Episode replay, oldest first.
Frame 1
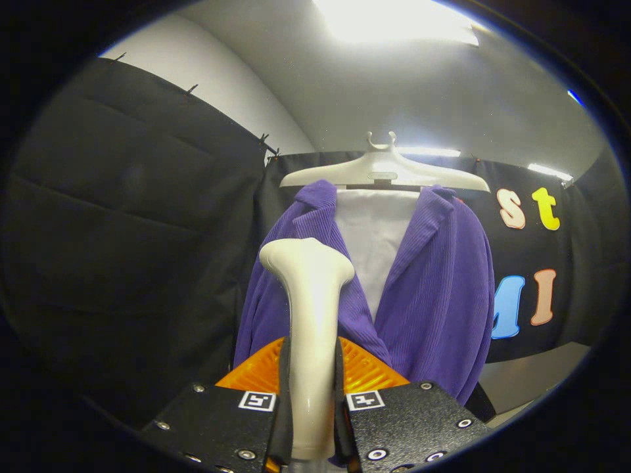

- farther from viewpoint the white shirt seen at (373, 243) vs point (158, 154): point (158, 154)
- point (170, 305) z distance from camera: 56.5 cm
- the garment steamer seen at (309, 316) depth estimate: 12.8 cm
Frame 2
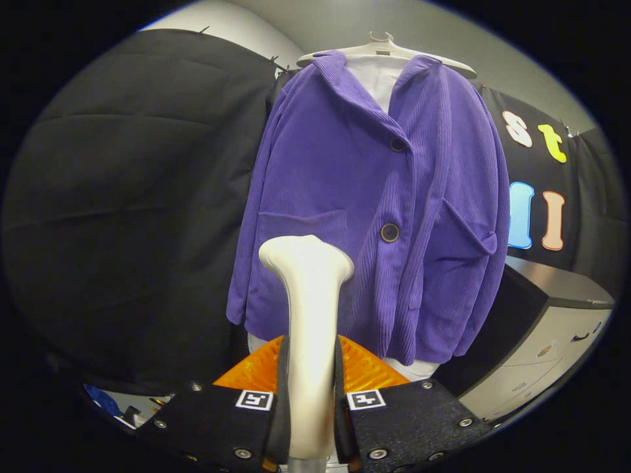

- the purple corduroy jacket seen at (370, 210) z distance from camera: 23.8 cm
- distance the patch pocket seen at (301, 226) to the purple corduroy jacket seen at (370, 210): 8.6 cm
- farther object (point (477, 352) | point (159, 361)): point (159, 361)
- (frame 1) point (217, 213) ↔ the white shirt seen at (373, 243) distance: 73.3 cm
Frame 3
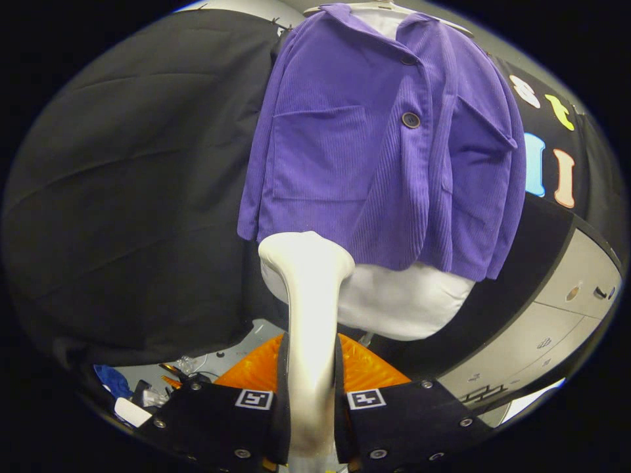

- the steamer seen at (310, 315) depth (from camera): 12.2 cm
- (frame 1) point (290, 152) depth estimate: 227.5 cm
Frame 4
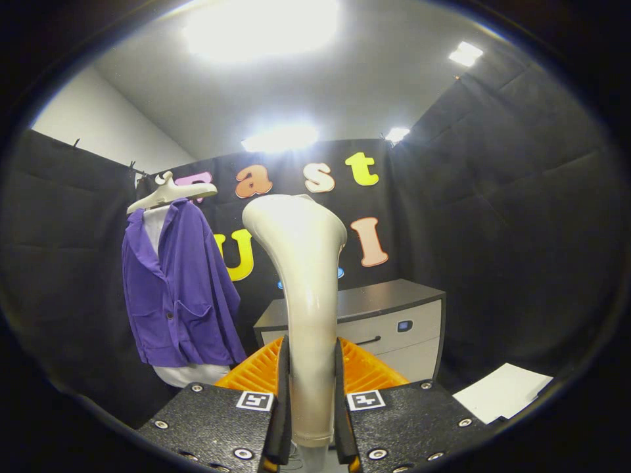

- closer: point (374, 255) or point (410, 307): point (410, 307)
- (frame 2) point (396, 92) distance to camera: 21.9 cm
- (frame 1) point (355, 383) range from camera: 7.7 cm
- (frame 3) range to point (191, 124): 53.0 cm
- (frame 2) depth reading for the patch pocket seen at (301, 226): 26.4 cm
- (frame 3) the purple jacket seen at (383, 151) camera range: 18.8 cm
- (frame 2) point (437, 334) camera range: 20.5 cm
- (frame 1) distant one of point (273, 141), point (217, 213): point (273, 141)
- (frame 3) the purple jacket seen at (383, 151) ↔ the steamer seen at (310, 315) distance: 17.8 cm
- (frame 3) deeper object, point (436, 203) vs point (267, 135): point (267, 135)
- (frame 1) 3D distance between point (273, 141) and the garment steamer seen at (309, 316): 215.9 cm
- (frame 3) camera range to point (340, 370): 8.3 cm
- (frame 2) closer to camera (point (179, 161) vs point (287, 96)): point (287, 96)
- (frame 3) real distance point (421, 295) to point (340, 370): 17.8 cm
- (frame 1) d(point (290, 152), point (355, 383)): 251.6 cm
